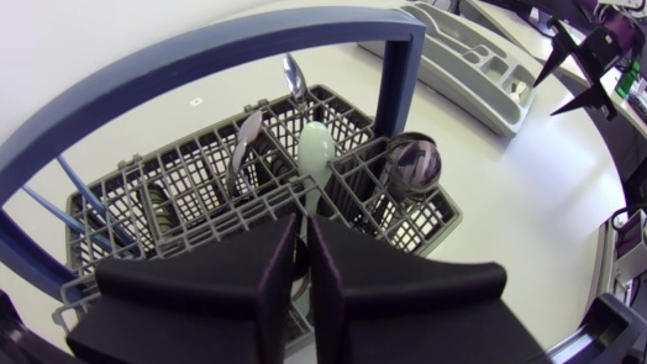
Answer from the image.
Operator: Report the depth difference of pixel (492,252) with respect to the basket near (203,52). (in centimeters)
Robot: 20.4
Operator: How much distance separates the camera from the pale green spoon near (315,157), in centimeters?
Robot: 14.3
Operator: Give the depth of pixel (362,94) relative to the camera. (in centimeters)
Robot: 40.1
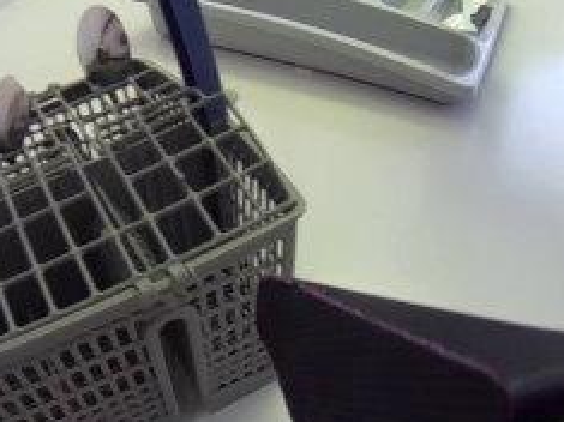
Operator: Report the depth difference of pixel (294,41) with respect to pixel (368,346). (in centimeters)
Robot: 39.8
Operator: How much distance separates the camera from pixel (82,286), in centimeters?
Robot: 17.8
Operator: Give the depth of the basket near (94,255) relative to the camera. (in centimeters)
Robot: 18.2
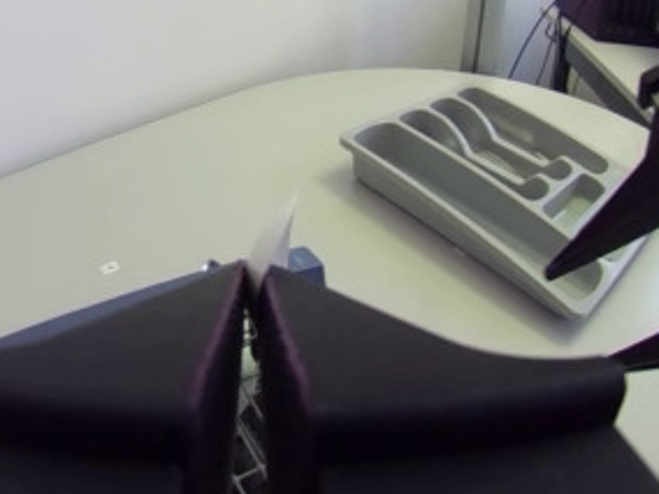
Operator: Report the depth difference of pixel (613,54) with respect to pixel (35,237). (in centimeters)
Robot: 53.9
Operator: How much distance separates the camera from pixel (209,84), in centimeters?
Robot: 83.0
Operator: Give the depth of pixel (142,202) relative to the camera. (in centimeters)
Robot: 60.9
